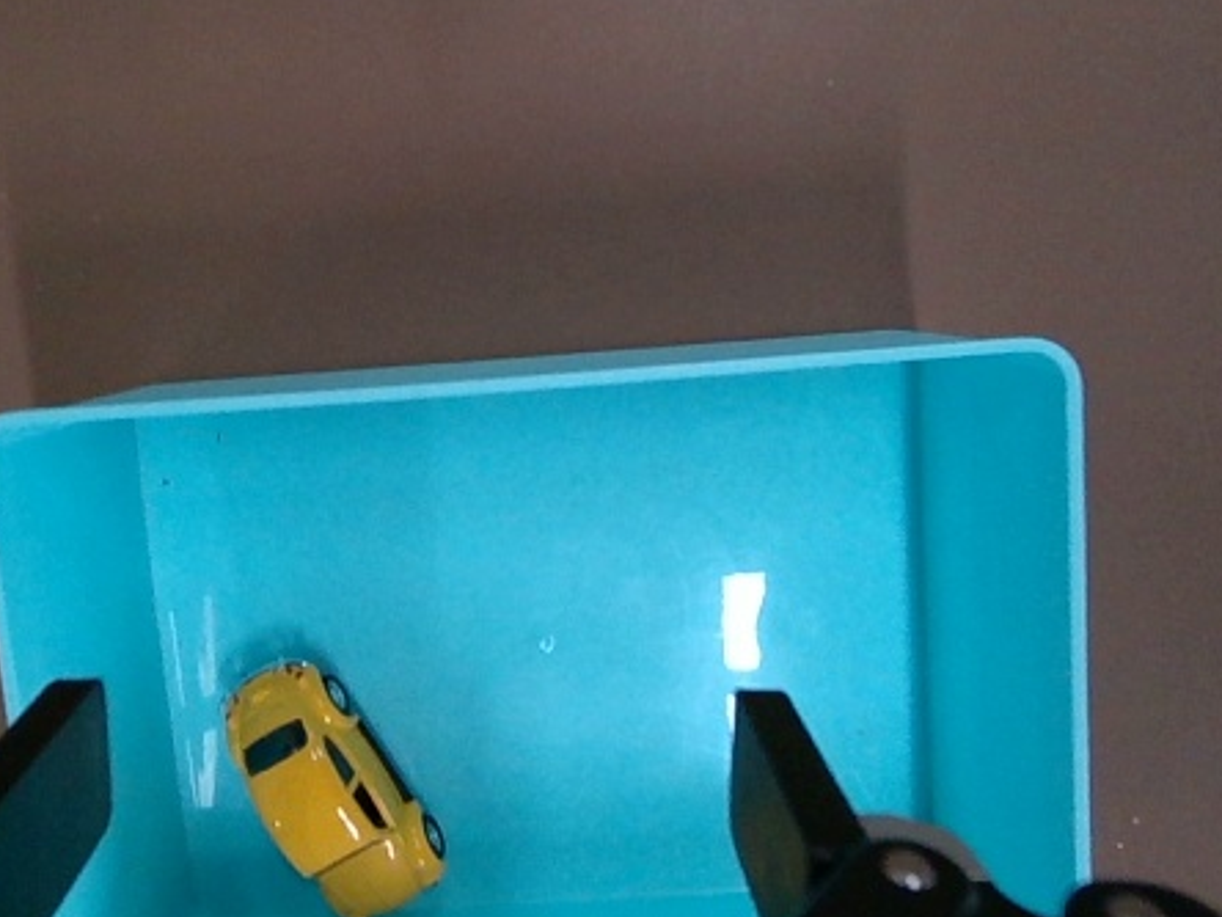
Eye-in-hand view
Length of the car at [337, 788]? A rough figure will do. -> 10 cm, roughly.
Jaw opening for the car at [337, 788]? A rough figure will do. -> My estimate is 5 cm.
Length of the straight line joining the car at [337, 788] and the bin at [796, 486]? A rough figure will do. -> Best guess: 20 cm.
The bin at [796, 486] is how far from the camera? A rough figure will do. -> The bin at [796, 486] sits about 40 cm away.
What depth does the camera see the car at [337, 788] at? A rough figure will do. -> Around 38 cm.
